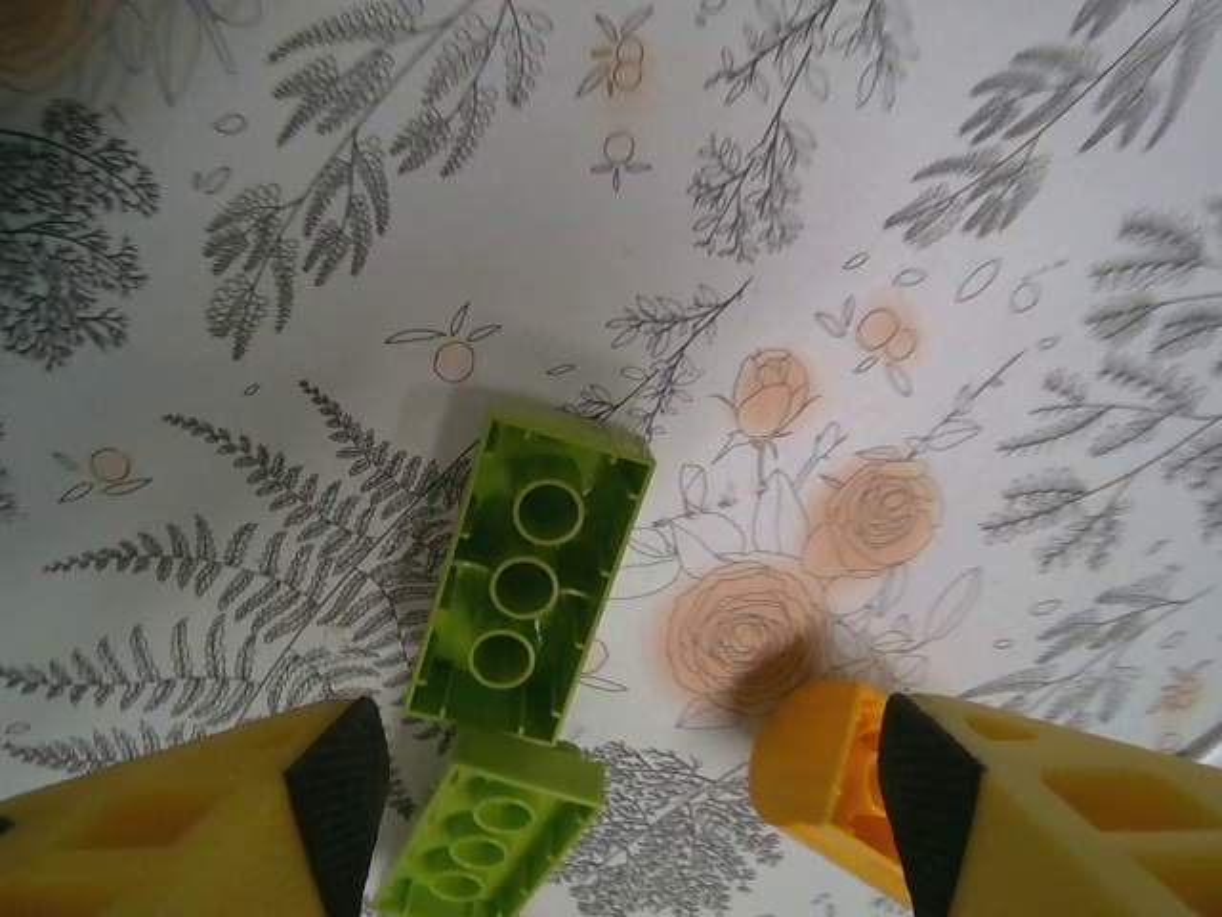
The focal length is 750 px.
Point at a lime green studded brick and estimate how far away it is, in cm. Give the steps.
Pixel: (516, 801)
Edge pixels: (430, 804), (555, 867)
Size in pixels = √((555 - 430)² + (867 - 804)²) = 140 px
True size ≈ 3.0 cm
Depth = focal length · true size / size in pixels = 750 · 3.0 / 140 = 16.1 cm
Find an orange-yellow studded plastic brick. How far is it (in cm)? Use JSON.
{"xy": [816, 746], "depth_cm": 15.8}
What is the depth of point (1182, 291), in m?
0.16
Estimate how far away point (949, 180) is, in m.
0.15
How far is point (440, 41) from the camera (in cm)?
13.3
